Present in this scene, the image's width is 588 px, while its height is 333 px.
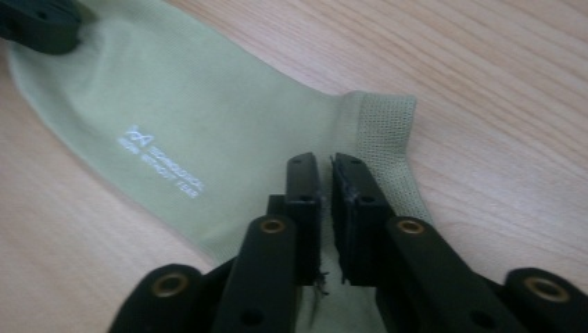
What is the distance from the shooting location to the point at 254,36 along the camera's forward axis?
0.137 m

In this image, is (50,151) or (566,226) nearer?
(566,226)

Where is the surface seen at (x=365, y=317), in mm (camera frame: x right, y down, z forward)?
(21, 44, 88)

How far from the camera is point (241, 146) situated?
12.1 centimetres

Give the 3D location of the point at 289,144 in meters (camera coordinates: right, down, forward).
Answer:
(-0.001, -0.007, 0.104)

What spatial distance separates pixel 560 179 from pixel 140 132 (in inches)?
6.47

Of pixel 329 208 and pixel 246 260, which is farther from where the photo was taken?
pixel 329 208

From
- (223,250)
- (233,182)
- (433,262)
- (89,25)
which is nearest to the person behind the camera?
(433,262)

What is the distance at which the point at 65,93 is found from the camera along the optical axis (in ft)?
0.430

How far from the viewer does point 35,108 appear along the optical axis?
129 mm

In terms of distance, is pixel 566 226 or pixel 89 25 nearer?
pixel 566 226

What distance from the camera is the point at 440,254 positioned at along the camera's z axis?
6.0cm

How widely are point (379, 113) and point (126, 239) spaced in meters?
0.104

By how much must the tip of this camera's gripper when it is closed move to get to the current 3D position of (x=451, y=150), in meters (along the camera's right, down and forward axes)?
(0.052, -0.013, 0.004)

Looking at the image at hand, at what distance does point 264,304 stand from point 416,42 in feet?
0.413

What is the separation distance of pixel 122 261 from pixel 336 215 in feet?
0.273

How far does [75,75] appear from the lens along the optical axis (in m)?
0.133

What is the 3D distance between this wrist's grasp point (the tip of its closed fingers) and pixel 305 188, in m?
0.033

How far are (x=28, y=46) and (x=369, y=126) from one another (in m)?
0.147

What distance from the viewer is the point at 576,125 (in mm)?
116

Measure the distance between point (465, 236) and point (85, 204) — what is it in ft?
0.479

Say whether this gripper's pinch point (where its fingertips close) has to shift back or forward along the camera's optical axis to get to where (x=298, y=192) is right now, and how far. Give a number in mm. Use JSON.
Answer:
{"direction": "back", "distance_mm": 34}

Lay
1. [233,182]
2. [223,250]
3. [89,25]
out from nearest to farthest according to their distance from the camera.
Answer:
[223,250] < [233,182] < [89,25]

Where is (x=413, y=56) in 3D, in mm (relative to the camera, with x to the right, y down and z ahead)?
(52, -47, 129)

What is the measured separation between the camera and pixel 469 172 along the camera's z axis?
114 mm

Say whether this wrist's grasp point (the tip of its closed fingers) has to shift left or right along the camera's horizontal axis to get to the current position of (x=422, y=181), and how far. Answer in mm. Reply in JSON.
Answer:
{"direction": "right", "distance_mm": 39}

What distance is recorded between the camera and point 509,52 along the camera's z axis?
126 millimetres
